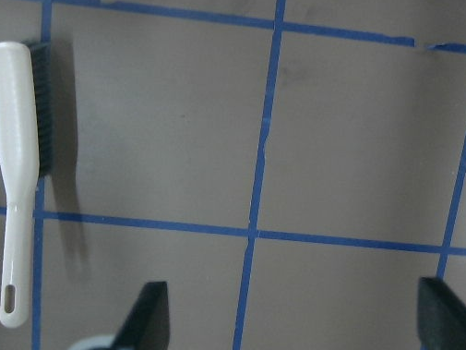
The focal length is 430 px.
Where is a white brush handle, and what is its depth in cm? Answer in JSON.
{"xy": [14, 101], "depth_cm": 41.0}
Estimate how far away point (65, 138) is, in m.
0.47
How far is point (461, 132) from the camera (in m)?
0.49
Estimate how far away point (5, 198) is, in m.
0.48
